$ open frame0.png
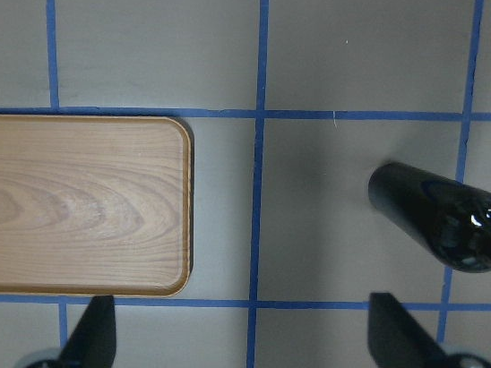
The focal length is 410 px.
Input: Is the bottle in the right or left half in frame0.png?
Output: right
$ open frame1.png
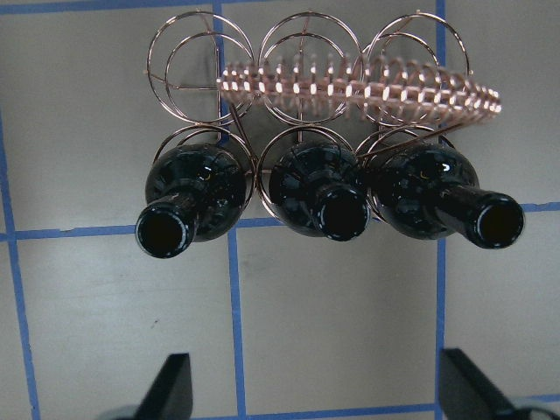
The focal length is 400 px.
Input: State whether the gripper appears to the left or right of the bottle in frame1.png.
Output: right
